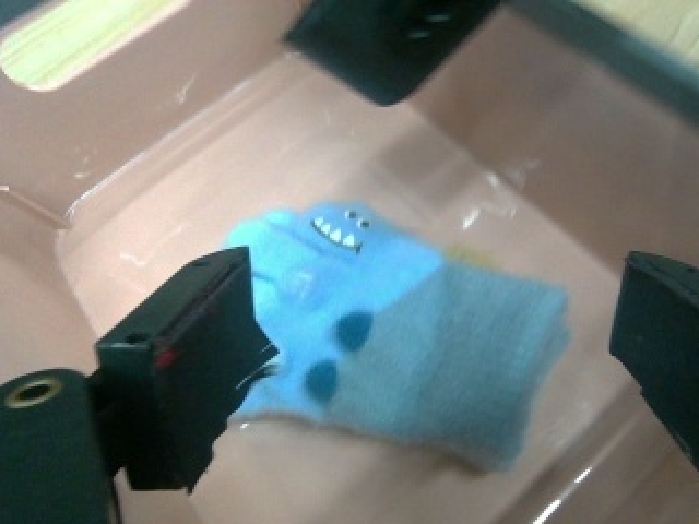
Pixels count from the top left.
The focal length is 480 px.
(1) What's the z-distance of the glove at (x=398, y=337) from the camera, in millimetres?
Solution: 152 mm
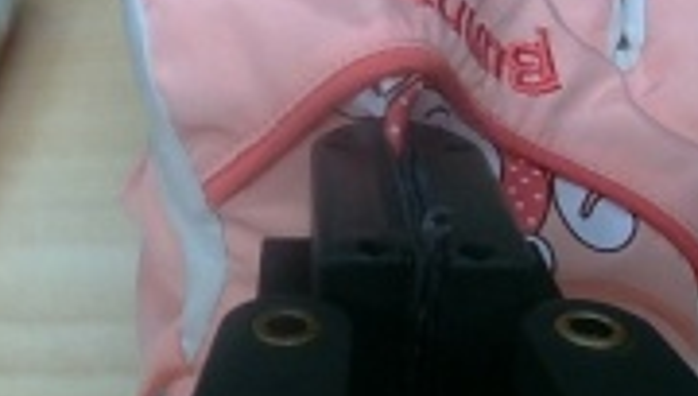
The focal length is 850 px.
(2) What's the z-distance of the red printed logo at (x=529, y=64) from the camera, in millimetres?
Solution: 123 mm
